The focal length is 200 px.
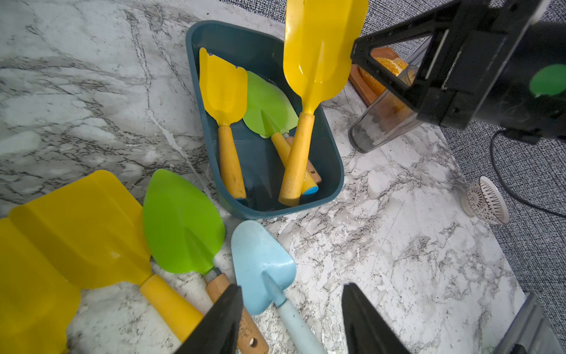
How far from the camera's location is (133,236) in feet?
0.60

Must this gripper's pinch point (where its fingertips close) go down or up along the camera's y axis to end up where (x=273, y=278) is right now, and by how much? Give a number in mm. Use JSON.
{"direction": "down", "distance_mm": 53}

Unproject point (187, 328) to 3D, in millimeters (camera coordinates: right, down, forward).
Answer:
(-83, 114, 162)

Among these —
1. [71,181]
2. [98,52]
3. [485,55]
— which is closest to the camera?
[485,55]

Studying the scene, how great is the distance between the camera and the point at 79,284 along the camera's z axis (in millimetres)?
154

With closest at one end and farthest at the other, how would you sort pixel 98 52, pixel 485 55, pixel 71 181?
1. pixel 485 55
2. pixel 71 181
3. pixel 98 52

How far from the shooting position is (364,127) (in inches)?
13.95

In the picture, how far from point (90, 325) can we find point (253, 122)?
0.818ft

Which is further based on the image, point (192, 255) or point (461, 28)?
point (192, 255)

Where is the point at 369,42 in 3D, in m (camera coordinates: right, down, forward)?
(0.068, -0.110, 0.169)

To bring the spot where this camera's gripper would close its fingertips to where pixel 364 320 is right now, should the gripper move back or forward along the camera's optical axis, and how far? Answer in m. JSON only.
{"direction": "back", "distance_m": 0.025}

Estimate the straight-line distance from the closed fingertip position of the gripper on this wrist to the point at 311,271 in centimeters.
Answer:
17.5

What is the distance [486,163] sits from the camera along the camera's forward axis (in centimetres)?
56.1

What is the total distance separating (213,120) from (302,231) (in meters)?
0.18

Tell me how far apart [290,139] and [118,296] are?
241 mm

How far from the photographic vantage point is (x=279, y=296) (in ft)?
0.70

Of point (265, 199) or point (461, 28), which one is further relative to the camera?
point (265, 199)

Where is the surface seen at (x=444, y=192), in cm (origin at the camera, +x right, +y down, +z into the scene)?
(37.9, 2.8, 48.4)

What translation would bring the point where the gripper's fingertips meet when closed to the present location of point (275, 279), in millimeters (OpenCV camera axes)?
(-16, 54, 128)

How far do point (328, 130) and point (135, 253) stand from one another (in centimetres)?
24.6

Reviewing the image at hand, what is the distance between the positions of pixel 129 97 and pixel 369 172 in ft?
1.24

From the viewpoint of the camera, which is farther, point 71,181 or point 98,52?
point 98,52

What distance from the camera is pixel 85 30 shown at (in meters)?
0.23

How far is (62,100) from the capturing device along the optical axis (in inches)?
7.82

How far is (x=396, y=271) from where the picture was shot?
0.32 metres

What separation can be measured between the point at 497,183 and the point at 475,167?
0.06m

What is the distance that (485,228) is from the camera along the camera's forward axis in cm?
51.3
